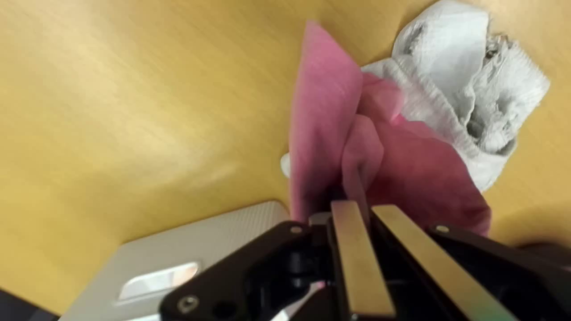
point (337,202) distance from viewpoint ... 146 millimetres
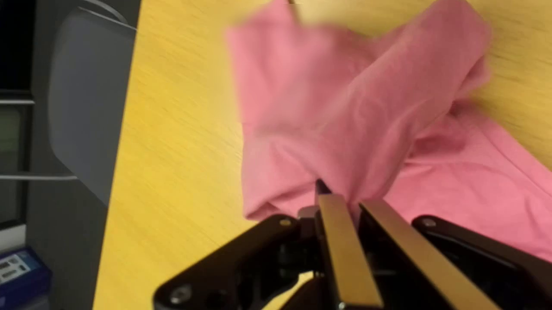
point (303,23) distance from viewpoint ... 290 millimetres
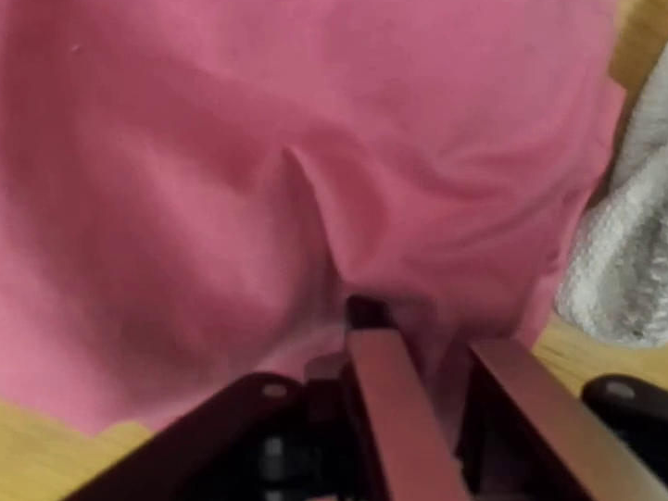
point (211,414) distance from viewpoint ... 109 millimetres
